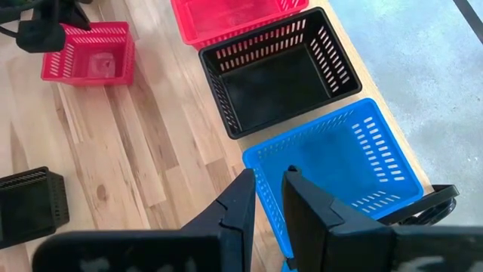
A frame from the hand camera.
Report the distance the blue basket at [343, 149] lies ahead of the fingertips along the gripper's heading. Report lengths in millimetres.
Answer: 186 millimetres
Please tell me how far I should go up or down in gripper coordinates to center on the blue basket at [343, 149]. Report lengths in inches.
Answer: 2.6 inches down
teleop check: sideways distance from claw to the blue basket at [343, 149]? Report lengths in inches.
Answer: 4.4 inches right
